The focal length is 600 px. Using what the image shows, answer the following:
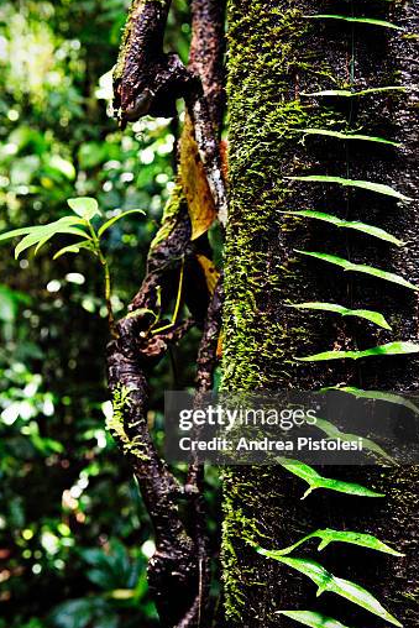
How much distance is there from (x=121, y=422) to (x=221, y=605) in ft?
1.23

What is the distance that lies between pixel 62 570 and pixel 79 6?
94.1 inches

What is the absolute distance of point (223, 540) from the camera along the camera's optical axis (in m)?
1.02

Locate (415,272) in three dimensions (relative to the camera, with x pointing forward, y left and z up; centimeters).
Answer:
(85, -29, 6)

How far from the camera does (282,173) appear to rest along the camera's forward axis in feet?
3.06

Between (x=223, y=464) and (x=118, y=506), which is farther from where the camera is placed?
(x=118, y=506)

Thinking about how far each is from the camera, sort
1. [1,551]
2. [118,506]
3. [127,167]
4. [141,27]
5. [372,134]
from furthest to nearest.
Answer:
[1,551], [118,506], [127,167], [141,27], [372,134]

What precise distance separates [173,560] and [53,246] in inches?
75.9

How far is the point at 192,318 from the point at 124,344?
0.18m

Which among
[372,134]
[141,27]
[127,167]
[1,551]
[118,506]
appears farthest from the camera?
[1,551]

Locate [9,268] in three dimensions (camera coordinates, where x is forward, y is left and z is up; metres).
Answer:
(3.07, 1.01, 0.23)

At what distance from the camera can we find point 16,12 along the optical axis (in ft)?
9.55

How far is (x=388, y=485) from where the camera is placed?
0.85 m

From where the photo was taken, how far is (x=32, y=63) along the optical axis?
3045 millimetres

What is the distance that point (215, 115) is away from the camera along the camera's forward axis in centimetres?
120

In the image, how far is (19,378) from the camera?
2309 mm

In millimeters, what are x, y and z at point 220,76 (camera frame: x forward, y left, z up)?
(1219, -23, 485)

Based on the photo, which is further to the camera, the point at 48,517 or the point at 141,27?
the point at 48,517

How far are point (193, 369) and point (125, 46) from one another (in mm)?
1321

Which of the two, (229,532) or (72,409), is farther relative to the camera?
(72,409)

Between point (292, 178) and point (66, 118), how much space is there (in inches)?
83.0

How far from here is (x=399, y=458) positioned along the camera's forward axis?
845 millimetres

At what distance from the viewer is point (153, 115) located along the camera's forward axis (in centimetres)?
118
